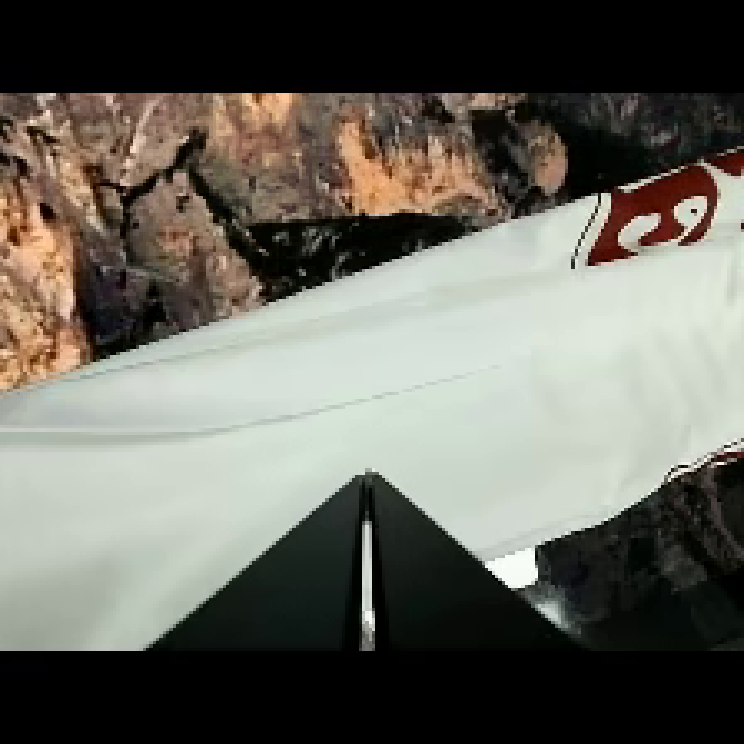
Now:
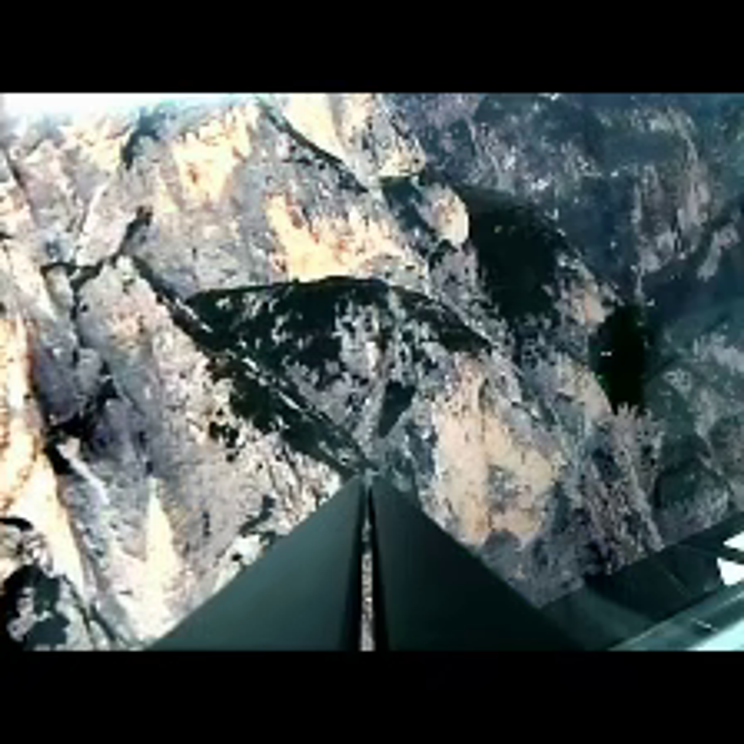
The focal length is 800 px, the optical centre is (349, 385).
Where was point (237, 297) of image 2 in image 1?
[296, 231]
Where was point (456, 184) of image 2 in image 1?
[558, 121]
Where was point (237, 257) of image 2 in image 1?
[299, 190]
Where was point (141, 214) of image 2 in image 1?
[194, 136]
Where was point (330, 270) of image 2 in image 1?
[401, 208]
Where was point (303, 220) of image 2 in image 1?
[377, 151]
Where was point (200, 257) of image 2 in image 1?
[258, 189]
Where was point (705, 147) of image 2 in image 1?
out of view
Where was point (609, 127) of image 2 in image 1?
out of view
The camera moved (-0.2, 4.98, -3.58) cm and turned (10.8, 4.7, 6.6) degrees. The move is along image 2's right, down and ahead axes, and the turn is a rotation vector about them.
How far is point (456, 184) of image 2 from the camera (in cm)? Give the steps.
In image 1: (558, 121)
Lens distortion: small
Corrected for the turn = (558, 121) rotated by (-10.8, -4.7, -6.6) degrees = (460, 266)
Parallax in y = 266 - 184 = 82 px
Pixels from centre = 266 - 385 = -119 px
Depth = (focal length × move down - pixels from centre × move ahead) / parallax = (800 × 4.98 - (-119) × (-3.58)) / 82 = (3984 - 426.02) / 82 = 3557.98 / 82 = 43.4 cm
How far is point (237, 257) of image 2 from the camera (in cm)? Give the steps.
In image 1: (299, 190)
Lens distortion: small
Corrected for the turn = (299, 190) rotated by (-10.8, -4.7, -6.6) degrees = (222, 354)
Parallax in y = 354 - 257 = 97 px
Pixels from centre = 354 - 385 = -31 px
Depth = (focal length × move down - pixels from centre × move ahead) / parallax = (800 × 4.98 - (-31) × (-3.58)) / 97 = (3984 - 110.98) / 97 = 3873.02 / 97 = 39.9 cm
